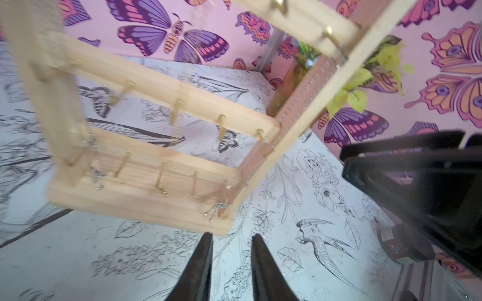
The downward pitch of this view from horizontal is 43 degrees.
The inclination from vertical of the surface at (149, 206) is 72 degrees.
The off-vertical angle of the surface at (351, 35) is 12 degrees.
